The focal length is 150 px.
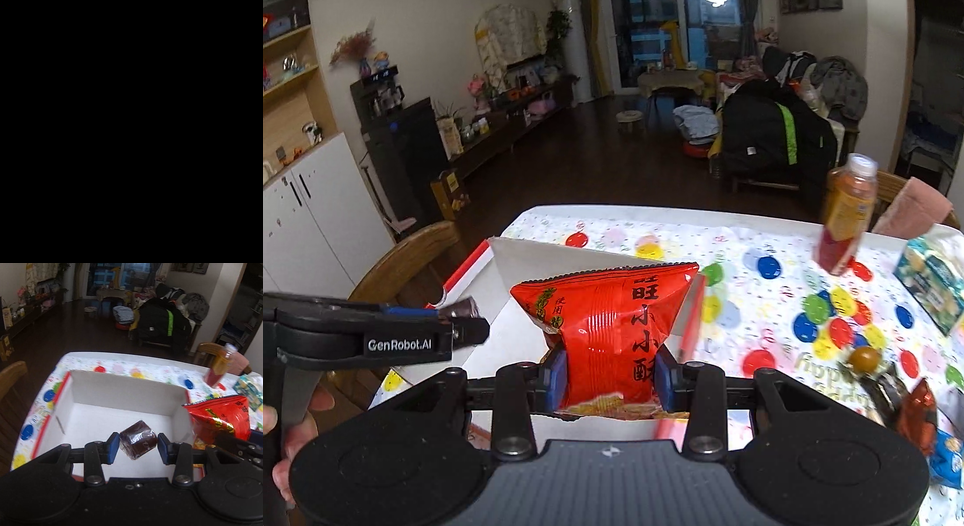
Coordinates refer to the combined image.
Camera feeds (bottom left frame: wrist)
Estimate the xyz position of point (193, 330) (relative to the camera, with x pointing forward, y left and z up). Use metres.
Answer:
(1.841, -0.846, 0.908)

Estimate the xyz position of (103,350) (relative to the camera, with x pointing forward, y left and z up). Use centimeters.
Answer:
(186.3, 35.7, 55.9)

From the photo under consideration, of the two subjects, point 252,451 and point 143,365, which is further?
point 143,365

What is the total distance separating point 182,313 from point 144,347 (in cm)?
73.1

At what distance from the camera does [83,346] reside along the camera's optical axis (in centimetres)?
188.1

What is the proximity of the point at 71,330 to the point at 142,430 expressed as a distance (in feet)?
8.30

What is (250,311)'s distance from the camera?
86.66 inches

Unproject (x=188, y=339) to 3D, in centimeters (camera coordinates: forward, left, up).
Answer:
(193.4, -80.2, 78.5)

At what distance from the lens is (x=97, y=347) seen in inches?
74.59

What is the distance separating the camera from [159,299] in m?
1.80

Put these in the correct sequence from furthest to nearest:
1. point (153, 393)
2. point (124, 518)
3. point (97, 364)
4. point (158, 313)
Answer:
point (158, 313) → point (97, 364) → point (153, 393) → point (124, 518)

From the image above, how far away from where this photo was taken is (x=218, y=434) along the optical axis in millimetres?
131

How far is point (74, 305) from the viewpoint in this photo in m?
3.18

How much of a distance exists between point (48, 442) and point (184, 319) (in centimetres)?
193.7

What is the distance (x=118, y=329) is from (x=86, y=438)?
237.3 centimetres

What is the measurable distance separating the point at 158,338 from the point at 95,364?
1.55 m

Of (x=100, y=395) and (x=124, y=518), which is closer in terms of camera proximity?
(x=124, y=518)

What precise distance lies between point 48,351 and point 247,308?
13.327ft

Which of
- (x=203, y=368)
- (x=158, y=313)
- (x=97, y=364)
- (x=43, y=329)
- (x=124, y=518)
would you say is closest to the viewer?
(x=124, y=518)

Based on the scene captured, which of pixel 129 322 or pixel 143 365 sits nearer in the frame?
pixel 143 365

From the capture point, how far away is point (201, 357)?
893 millimetres

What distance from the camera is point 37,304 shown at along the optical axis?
2.17m

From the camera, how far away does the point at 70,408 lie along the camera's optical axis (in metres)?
0.35
